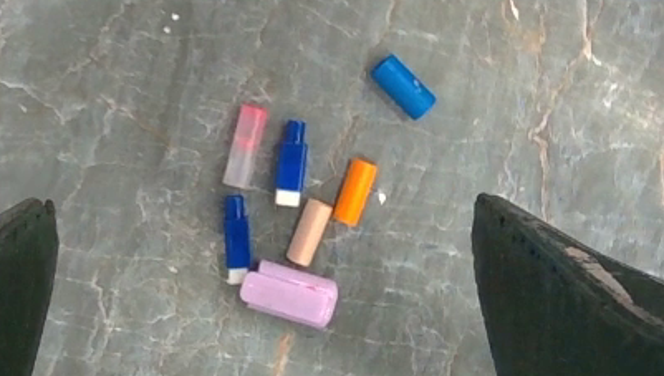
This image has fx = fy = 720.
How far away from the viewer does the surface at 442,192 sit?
0.355 meters
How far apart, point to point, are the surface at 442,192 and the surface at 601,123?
0.085 meters
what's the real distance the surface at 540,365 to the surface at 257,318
0.249 meters
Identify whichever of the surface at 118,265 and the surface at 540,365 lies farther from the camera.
the surface at 118,265
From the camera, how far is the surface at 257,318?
0.353 meters
